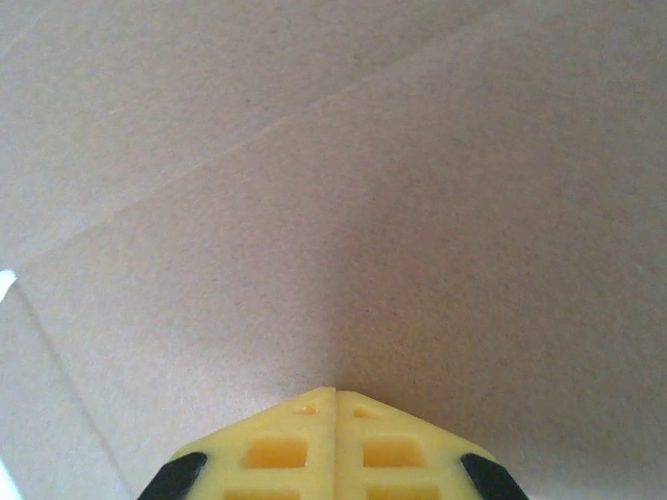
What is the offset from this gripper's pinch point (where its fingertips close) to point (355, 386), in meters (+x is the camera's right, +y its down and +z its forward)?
(0.005, -0.005, 0.002)

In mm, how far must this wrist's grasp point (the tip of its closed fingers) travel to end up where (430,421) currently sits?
21

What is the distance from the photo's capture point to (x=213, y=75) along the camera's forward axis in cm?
8.6

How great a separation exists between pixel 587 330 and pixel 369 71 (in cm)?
6.1

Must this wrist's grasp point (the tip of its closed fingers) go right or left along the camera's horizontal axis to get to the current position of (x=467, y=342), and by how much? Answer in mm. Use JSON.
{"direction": "right", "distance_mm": 26}

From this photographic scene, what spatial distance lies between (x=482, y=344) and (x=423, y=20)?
6.0 cm

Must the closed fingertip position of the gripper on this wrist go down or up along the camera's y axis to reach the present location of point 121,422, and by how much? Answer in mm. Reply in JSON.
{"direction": "down", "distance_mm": 20}

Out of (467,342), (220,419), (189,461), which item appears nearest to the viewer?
(189,461)

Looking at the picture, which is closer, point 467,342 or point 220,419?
point 467,342

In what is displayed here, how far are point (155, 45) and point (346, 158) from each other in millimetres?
50

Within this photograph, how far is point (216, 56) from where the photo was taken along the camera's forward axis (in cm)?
8.4

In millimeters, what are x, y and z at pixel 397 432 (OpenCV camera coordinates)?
(11, 31, 70)

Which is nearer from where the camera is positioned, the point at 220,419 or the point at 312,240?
the point at 312,240

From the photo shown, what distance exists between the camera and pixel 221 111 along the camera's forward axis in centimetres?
8.8

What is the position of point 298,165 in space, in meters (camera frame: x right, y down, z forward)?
(-0.007, -0.018, 0.085)

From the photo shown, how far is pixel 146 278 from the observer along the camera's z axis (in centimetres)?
11.1

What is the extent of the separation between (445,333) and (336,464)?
0.116 ft

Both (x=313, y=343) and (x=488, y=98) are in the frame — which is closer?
(x=488, y=98)

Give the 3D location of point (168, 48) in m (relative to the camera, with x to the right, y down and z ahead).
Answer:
(-0.036, -0.044, 0.088)

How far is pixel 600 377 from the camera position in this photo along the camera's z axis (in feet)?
0.245

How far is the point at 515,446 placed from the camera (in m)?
0.085

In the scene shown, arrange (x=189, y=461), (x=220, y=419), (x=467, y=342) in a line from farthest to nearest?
(x=220, y=419), (x=467, y=342), (x=189, y=461)

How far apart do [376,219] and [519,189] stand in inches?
1.04

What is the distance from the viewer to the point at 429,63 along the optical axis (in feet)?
0.230

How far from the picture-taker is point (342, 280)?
0.291ft

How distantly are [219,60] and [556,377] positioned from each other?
9.2 cm

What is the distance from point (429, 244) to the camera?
79 millimetres
